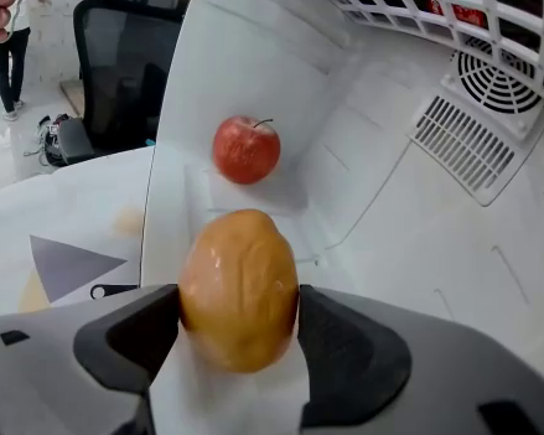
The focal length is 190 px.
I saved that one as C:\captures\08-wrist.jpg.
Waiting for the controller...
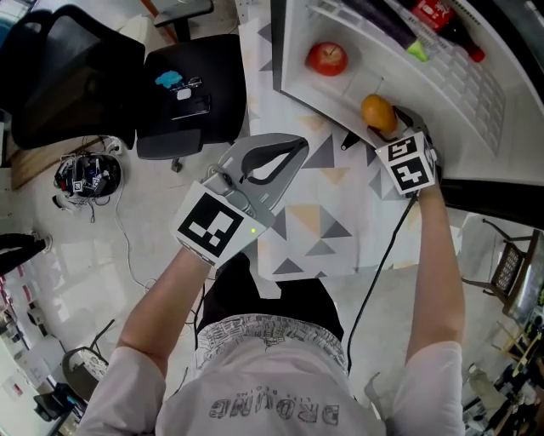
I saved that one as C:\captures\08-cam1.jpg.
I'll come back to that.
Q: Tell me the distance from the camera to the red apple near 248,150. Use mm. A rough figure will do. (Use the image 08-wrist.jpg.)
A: 185
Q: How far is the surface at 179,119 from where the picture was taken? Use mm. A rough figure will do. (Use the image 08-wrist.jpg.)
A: 190
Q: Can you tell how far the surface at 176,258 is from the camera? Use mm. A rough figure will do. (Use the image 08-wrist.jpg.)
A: 138
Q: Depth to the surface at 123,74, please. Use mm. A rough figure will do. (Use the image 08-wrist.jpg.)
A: 442
